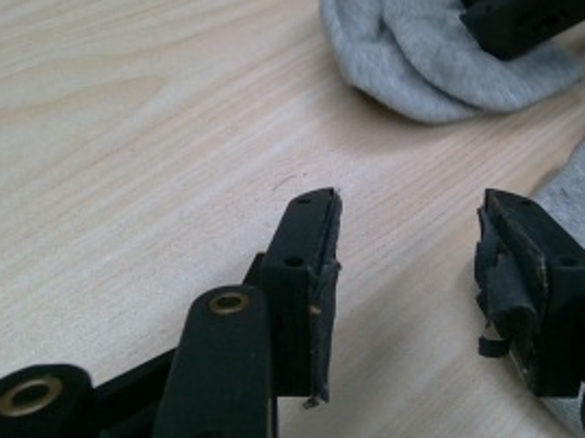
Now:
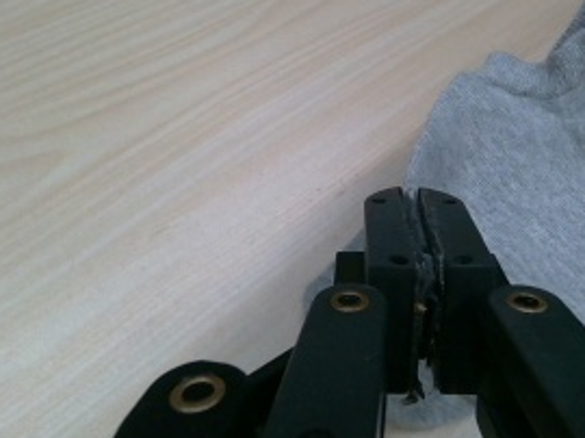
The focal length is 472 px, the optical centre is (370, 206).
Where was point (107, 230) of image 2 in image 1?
[221, 175]
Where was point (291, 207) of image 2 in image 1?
[442, 159]
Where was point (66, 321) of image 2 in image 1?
[178, 286]
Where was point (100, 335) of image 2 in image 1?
hidden
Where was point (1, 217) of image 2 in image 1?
[94, 151]
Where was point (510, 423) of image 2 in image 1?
on the gripper
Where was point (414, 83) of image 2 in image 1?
hidden
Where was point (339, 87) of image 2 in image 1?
hidden
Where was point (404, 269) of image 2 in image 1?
on the gripper
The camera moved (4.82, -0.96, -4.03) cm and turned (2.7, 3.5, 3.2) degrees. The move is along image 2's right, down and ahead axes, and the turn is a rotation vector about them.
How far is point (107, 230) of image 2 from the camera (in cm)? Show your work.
Match in image 1: (221, 175)
Lens distortion: small
Corrected for the turn = (221, 175) rotated by (-2.7, -3.5, -3.2) degrees = (188, 206)
Parallax in x = 188 - 107 = 81 px
Pixels from centre = 188 - 370 = -182 px
Depth = (focal length * move right - pixels from centre * move ahead) / parallax = (472 * 4.82 - (-182) * (-4.03)) / 81 = (2275.04 - 733.46) / 81 = 1541.58 / 81 = 19.0 cm
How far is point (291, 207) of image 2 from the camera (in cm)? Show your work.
Match in image 1: (442, 159)
Lens distortion: small
Corrected for the turn = (442, 159) rotated by (-2.7, -3.5, -3.2) degrees = (410, 179)
Parallax in x = 410 - 291 = 119 px
Pixels from centre = 410 - 370 = 40 px
Depth = (focal length * move right - pixels from centre * move ahead) / parallax = (472 * 4.82 - 40 * (-4.03)) / 119 = (2275.04 - (-161.2)) / 119 = 2436.24 / 119 = 20.5 cm
